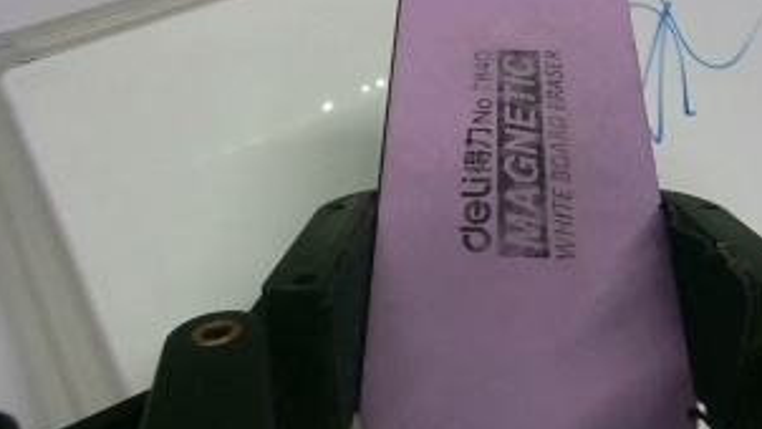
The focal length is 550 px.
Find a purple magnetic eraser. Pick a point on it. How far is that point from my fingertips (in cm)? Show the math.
Where the fingertips would meet: at (511, 251), depth ≈ 11.4 cm
Purple magnetic eraser: at (528, 374), depth ≈ 7.8 cm
Ahead = object depth − fingertip depth = 7.8 − 11.4 = -3.6 cm
Right of the fingertips ≈ 0.0 cm
Down from the fingertips ≈ 1.5 cm
Distance = √(ahead² + right² + down²) = √((-3.6)² + 0.0² + 1.5²) = 3.9 cm
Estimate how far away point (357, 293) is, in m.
0.078
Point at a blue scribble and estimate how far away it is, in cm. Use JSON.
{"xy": [667, 29], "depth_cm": 23.2}
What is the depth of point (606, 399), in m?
0.078
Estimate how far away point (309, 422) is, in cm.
7.3
